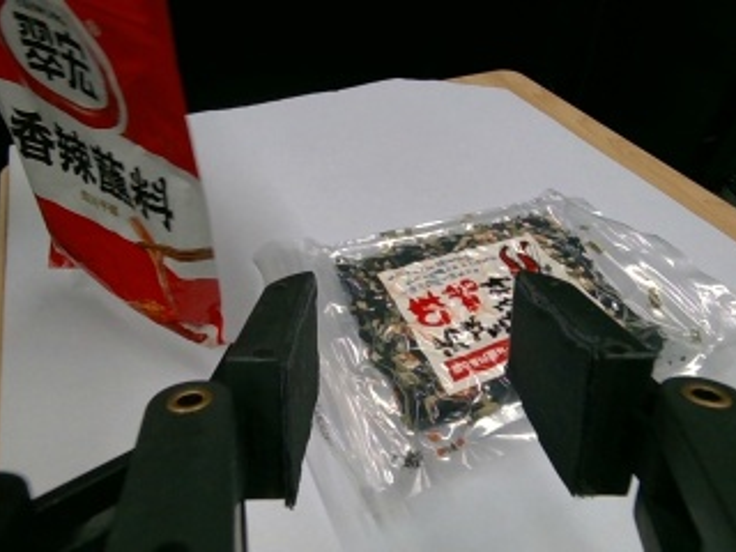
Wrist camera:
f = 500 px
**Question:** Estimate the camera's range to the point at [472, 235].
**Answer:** Its depth is about 362 millimeters.

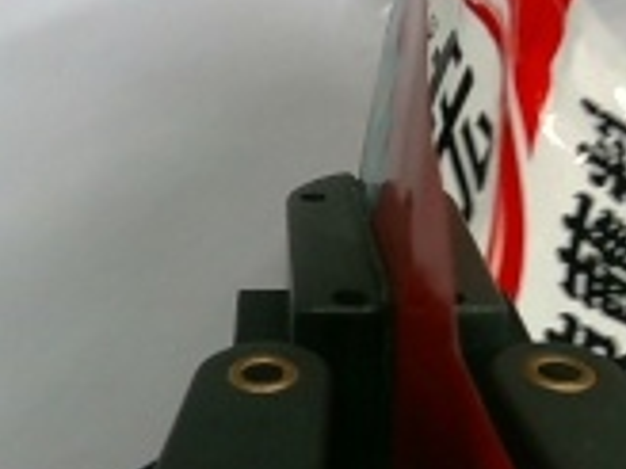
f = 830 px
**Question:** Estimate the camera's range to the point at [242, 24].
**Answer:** Its depth is about 211 millimeters.

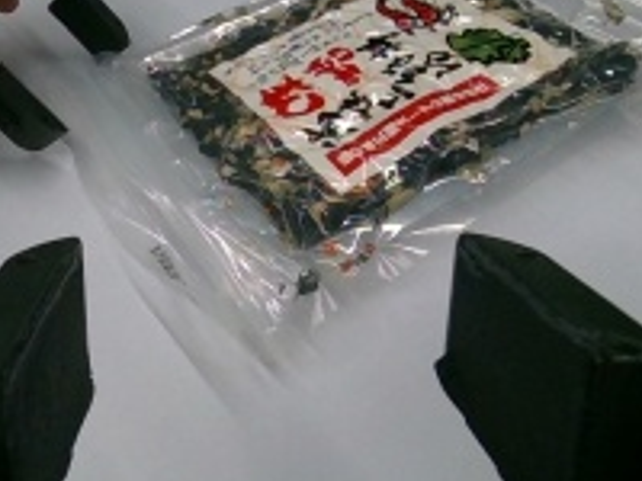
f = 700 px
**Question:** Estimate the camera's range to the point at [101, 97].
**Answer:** Its depth is about 322 millimeters.

